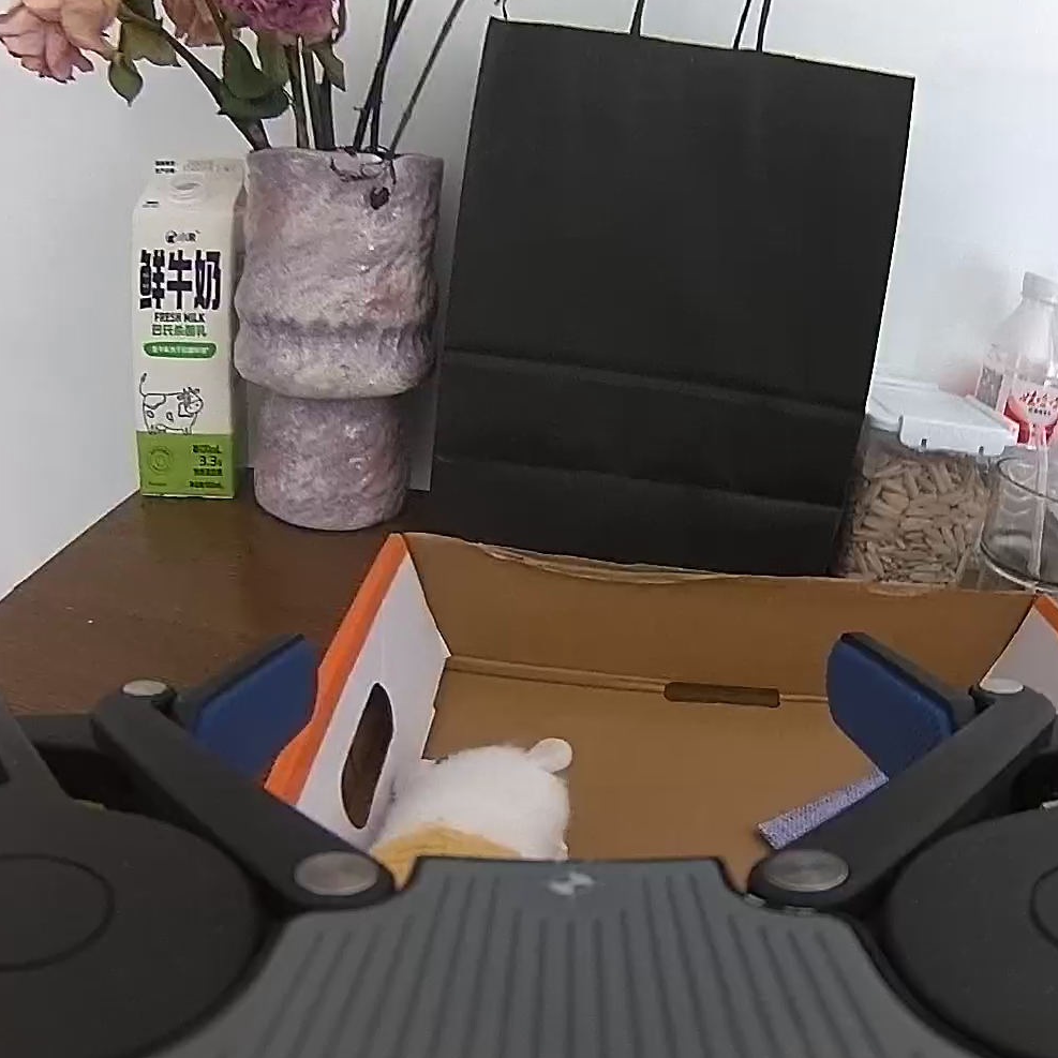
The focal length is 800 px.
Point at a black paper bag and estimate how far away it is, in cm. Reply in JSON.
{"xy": [677, 229], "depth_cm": 44.5}
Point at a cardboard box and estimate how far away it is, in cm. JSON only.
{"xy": [684, 685], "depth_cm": 38.3}
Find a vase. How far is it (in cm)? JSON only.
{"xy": [339, 273], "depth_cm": 44.4}
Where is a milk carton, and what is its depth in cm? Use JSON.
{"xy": [183, 220], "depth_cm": 46.4}
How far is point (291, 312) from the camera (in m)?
0.446
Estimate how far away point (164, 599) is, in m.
0.402
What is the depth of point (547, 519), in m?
0.496
